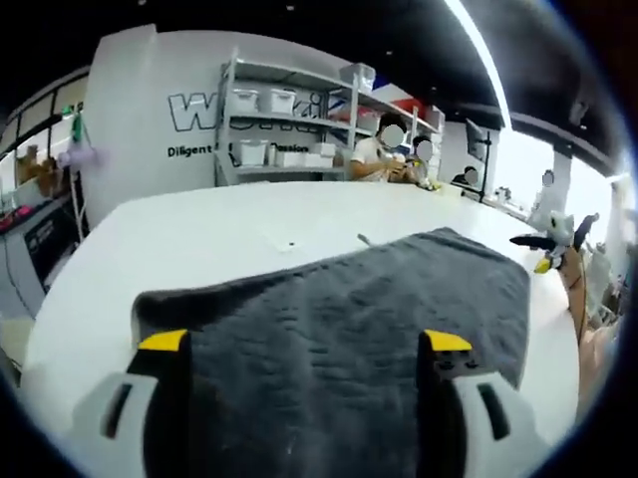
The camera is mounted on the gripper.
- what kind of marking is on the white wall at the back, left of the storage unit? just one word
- lettering
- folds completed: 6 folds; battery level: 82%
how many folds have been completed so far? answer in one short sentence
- 6 folds have been completed so far.
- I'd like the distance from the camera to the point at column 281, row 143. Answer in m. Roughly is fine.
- 2.5 metres
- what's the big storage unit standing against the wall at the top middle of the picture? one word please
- shelf
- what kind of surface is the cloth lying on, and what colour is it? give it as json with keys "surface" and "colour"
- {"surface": "table", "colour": "white"}
